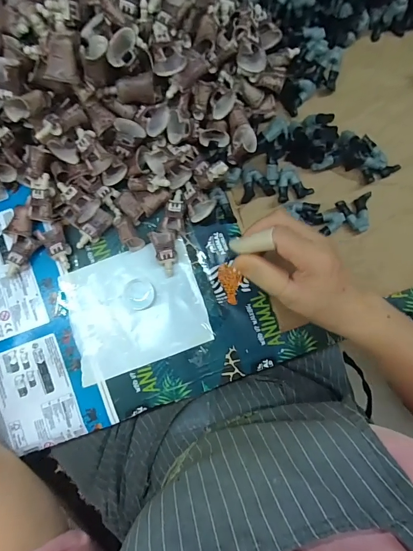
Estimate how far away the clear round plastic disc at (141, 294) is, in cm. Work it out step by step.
Edges: (123, 295), (156, 295)
Actual size ~ 3.5 cm
Apparent size = 156 - 123 = 33 px
Focal length ~ 340 px
Distance from the camera = focal length * actual size / apparent size = 340 * 3.5 / 33 = 36.1 cm
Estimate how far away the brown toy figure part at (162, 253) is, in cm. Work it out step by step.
Edges: (157, 231), (171, 276)
Actual size ~ 5.0 cm
Apparent size = sqrt((171 - 157)**2 + (276 - 231)**2) = 47 px
Distance from the camera = focal length * actual size / apparent size = 340 * 5.0 / 47 = 36.2 cm
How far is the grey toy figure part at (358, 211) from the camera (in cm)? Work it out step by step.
Edges: (361, 195), (360, 233)
Actual size ~ 4.1 cm
Apparent size = sqrt((361 - 360)**2 + (233 - 195)**2) = 38 px
Distance from the camera = focal length * actual size / apparent size = 340 * 4.1 / 38 = 36.7 cm
